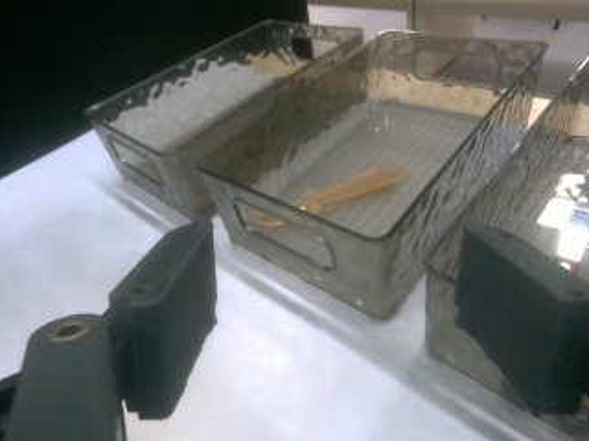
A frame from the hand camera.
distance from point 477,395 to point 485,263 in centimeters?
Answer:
15.6 cm
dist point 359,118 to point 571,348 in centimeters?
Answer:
38.2 cm
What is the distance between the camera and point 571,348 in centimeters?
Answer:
6.7 cm
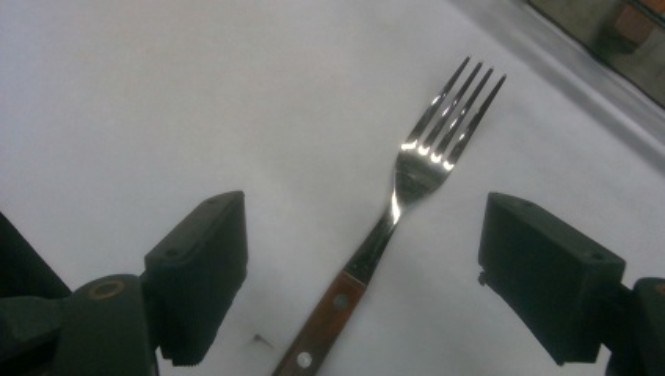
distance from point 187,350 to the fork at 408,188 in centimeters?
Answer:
10.8 cm
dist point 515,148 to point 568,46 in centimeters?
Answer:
5.7 cm
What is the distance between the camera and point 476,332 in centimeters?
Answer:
14.3 cm
